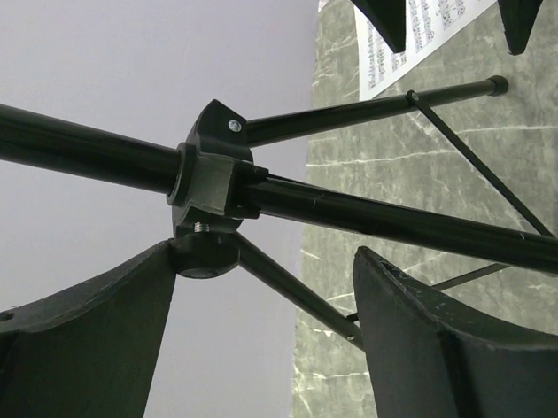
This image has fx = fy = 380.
Question: If this photo were rotated a full 360 degrees, would the tripod leg at column 275, row 129 end up to the left or right of the sheet-music page at column 442, row 12?
Answer: left

Question: In the camera image, which way does the gripper travel when it goes straight from the sheet-music page at column 442, row 12 over to the tripod leg at column 275, row 129: left or right?
Answer: left

